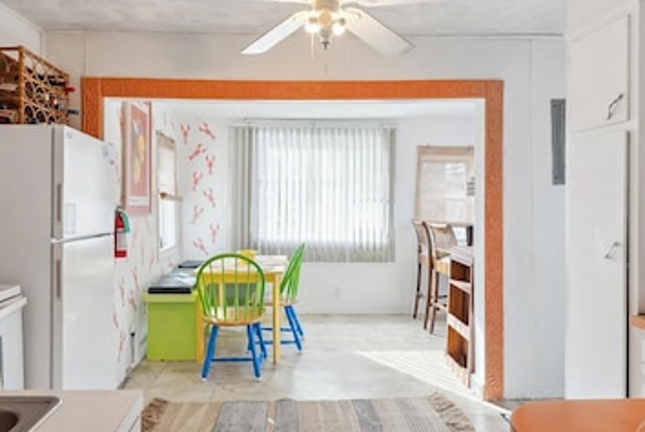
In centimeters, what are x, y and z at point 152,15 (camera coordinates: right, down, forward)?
(-96, -112, 297)

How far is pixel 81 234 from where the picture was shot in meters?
2.54

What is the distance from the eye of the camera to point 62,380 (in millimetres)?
2376

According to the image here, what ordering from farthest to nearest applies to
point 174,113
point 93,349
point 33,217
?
1. point 174,113
2. point 93,349
3. point 33,217

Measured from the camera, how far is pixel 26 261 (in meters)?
2.31

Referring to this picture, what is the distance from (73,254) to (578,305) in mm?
2309

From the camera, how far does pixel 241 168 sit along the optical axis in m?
5.75

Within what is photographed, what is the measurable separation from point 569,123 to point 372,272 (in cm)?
354

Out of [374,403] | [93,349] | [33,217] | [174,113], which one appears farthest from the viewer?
[174,113]

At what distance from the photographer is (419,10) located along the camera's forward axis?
2.95m

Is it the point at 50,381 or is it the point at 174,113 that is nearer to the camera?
the point at 50,381

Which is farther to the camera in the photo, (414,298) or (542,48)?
(414,298)

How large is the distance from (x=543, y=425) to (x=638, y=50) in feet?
5.63

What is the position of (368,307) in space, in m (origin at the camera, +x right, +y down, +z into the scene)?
(0.49, 0.98, 5.91)

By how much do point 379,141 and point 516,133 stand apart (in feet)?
8.39

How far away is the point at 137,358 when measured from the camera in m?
3.96

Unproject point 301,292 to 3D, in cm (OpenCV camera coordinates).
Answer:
(-24, 83, 588)

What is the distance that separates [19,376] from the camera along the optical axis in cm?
228

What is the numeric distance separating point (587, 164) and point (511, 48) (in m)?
1.26

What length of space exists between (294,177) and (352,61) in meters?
2.60

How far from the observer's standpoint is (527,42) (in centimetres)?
340

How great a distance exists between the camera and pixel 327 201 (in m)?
5.85

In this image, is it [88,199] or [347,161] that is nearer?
[88,199]
